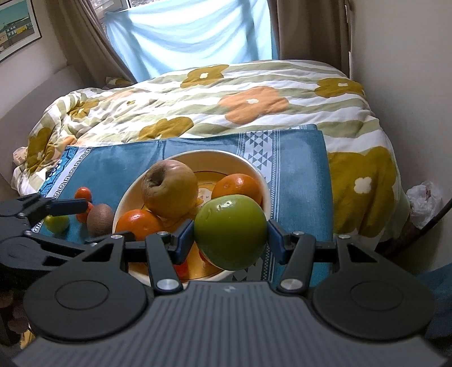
The physical width of the green apple at (231, 223) comes out to 45mm.
The estimated distance from the bowl at (211, 166) to the green apple at (231, 223) is 198mm.
Of the two, the bowl and the brownish apple at (170, 182), the farther is the bowl.
